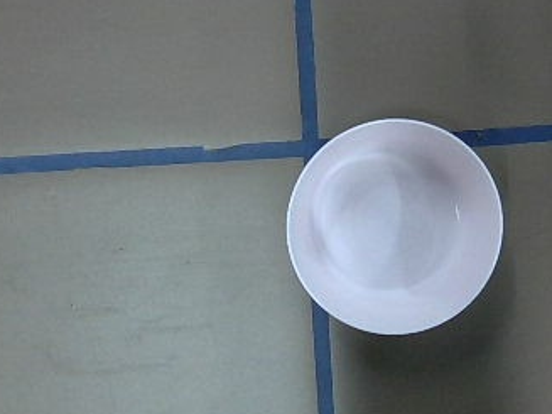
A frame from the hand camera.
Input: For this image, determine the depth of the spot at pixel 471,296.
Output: 42.7 centimeters
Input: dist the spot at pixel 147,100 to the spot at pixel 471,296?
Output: 22.0 centimeters
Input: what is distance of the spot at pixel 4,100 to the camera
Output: 47.5 centimeters
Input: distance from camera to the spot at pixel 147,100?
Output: 47.1 centimeters
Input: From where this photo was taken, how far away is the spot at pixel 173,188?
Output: 47.5 centimeters
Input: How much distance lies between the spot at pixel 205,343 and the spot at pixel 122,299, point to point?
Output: 5.7 centimeters
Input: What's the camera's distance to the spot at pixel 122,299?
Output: 48.2 centimeters
